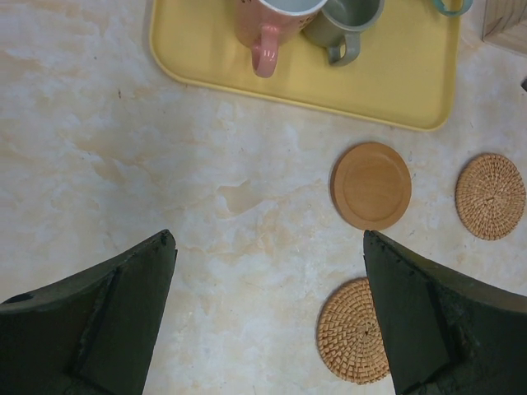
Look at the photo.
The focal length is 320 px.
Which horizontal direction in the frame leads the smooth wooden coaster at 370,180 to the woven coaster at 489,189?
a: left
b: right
b: right
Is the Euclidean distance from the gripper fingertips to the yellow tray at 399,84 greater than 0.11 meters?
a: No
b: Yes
b: Yes
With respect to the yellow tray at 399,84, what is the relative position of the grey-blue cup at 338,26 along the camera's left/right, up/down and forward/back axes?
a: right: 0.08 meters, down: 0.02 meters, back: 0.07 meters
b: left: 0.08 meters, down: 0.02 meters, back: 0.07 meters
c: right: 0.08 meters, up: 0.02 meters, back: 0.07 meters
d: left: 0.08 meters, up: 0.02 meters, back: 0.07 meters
d: left: 0.08 meters, up: 0.02 meters, back: 0.07 meters
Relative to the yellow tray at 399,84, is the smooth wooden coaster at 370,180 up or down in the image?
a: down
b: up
a: down
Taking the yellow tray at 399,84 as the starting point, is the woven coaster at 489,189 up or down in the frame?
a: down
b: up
a: down
